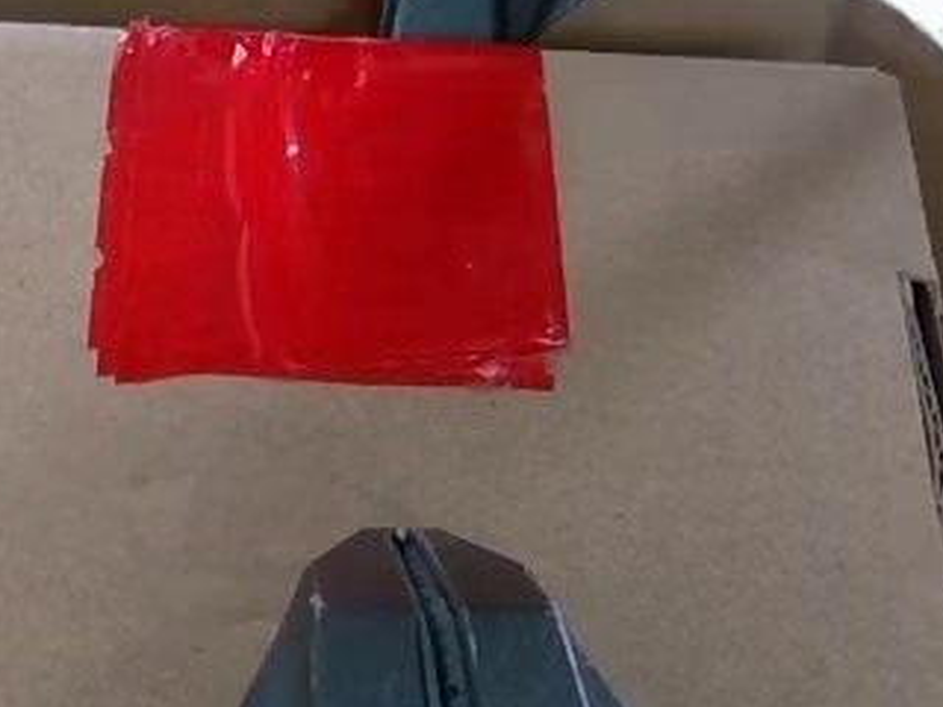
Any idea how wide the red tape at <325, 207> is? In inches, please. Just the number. 2
